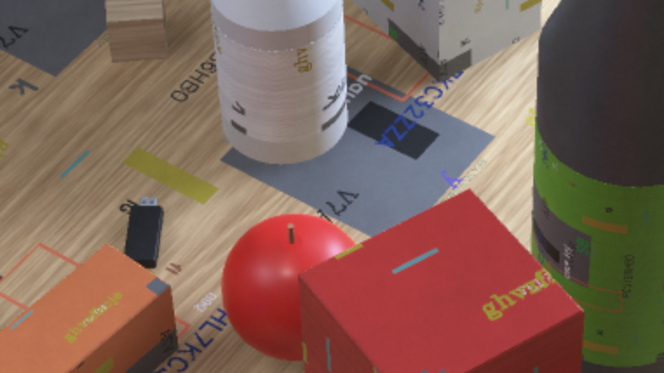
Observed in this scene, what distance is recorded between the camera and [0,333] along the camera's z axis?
1.027m

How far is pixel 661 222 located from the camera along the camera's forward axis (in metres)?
0.945

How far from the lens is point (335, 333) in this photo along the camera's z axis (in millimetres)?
829

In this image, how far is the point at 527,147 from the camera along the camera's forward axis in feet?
3.774

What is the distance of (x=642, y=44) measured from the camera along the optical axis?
889 millimetres

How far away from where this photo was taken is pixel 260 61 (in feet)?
3.608

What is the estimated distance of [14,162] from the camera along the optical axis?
115.5 centimetres

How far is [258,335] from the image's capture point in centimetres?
103.8

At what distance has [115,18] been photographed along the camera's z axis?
1180 mm
